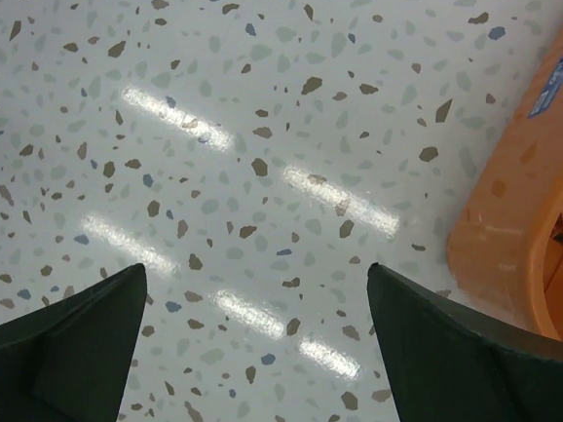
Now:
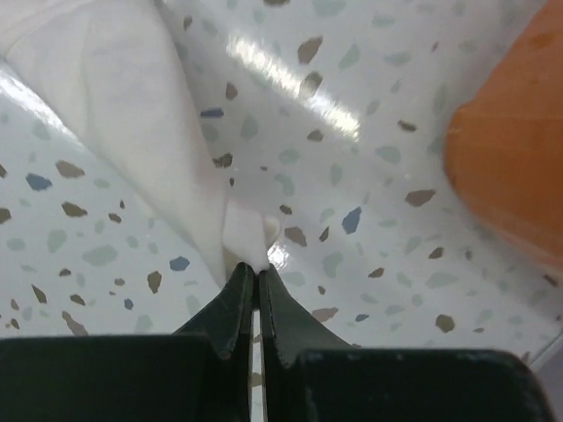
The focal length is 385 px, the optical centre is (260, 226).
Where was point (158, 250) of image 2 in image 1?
[252, 350]
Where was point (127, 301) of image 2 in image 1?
[231, 391]
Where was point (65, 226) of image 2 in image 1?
[189, 336]
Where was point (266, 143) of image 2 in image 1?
[321, 268]
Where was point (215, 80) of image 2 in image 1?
[285, 232]
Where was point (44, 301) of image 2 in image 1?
[172, 394]
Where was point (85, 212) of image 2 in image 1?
[202, 325]
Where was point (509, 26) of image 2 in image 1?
[474, 176]
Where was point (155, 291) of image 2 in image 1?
[251, 382]
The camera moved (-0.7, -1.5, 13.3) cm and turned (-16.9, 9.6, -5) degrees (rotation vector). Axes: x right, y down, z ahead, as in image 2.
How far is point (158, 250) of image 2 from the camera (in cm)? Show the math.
In image 1: (252, 350)
Lens distortion: small
Without the rotation = (252, 350) rotated by (16.9, -9.6, 5) degrees = (183, 230)
Parallax in x = 183 − 158 = 25 px
Pixels from centre = 183 − 260 = -77 px
Depth = (focal length × move right − pixels from centre × move ahead) / parallax = (385 × (-0.7) − (-77) × 13.3) / 25 = (-269.5 − (-1024.1)) / 25 = 754.6 / 25 = 30.2 cm
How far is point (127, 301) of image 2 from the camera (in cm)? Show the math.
In image 1: (231, 391)
Lens distortion: small
Without the rotation = (231, 391) rotated by (16.9, -9.6, 5) degrees = (160, 265)
Parallax in y = 265 − 301 = -36 px
Pixels from centre = 265 − 226 = 39 px
Depth = (focal length × move down − pixels from centre × move ahead) / parallax = (385 × (-1.5) − 39 × 13.3) / (-36) = (-577.5 − 518.7) / (-36) = -1096.2 / (-36) = 30.5 cm
